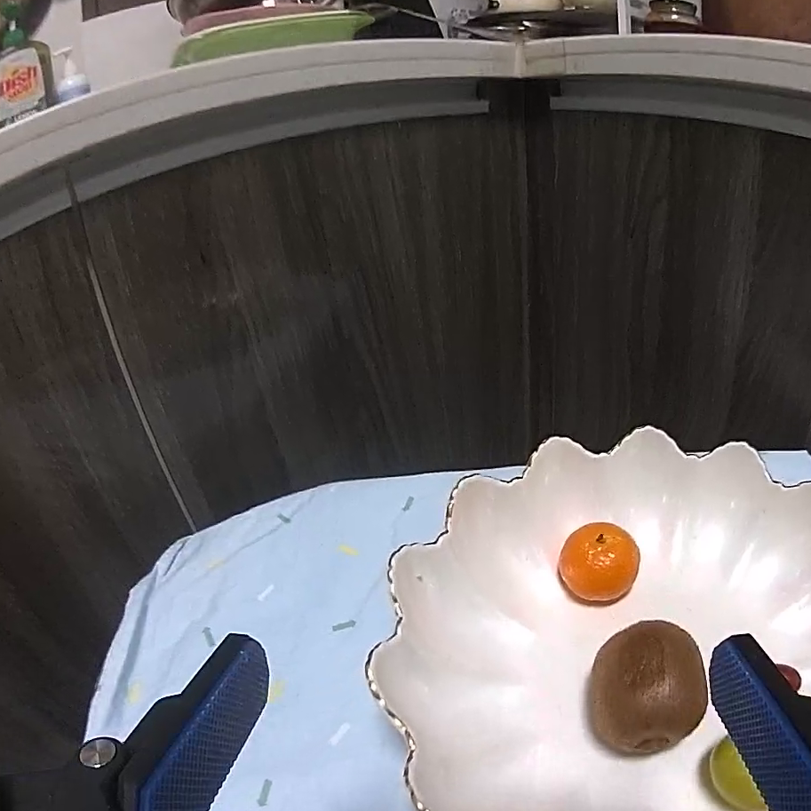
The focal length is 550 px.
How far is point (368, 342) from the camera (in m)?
0.50
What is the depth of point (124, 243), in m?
0.30
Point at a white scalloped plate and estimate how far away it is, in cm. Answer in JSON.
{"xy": [496, 751], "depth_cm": 23.6}
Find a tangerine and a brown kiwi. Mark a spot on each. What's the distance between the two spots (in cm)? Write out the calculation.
Tangerine: at (600, 562), depth ≈ 29.5 cm
Brown kiwi: at (647, 687), depth ≈ 22.3 cm
Difference across the image ≈ 4.7 cm
Depth difference = 29.5 − 22.3 = 7.2 cm
Distance = √(difference across the image² + depth difference²) = √(4.7² + 7.2²) = 8.6 cm
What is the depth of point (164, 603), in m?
0.32
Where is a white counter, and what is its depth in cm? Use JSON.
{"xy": [522, 59], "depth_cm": 42.0}
